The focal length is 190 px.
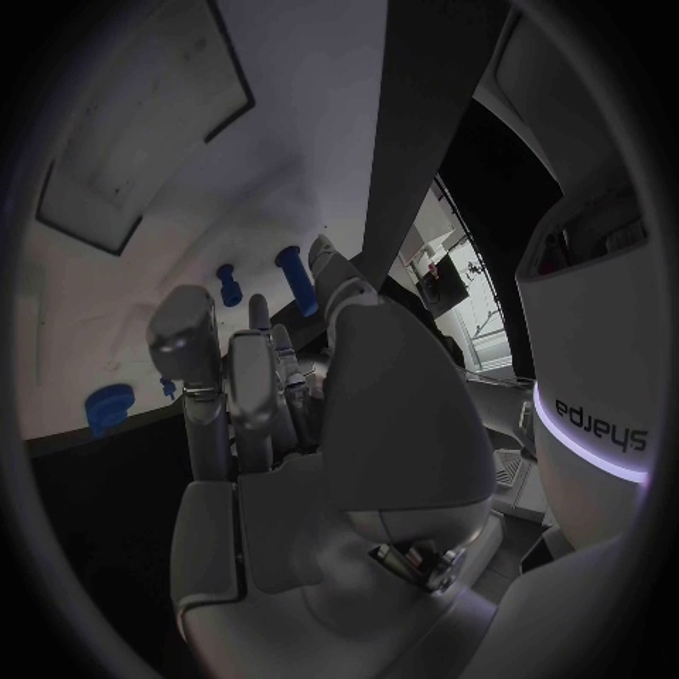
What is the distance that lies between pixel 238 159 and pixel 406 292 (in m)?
1.57

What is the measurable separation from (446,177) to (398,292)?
77.1cm

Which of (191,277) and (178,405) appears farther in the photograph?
(178,405)

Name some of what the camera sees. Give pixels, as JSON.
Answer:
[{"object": "board", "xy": [128, 324]}]

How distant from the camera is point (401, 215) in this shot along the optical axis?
0.22 meters

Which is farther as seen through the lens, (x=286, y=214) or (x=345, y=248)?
(x=345, y=248)

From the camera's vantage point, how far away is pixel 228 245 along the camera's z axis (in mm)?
98

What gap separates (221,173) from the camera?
0.06 m

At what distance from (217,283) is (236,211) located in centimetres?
5.2

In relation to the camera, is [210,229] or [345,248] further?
[345,248]

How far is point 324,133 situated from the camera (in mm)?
77

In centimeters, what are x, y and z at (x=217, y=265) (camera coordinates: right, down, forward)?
(-7.5, -3.7, 10.4)

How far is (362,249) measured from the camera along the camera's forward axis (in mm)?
245

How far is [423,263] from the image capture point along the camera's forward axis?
61.58 inches

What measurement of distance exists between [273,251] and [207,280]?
0.05 m

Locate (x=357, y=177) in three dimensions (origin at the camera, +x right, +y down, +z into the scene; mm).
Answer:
(17, -95, 120)

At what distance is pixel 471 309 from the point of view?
301.0 centimetres

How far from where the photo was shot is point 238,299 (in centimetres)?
11.1
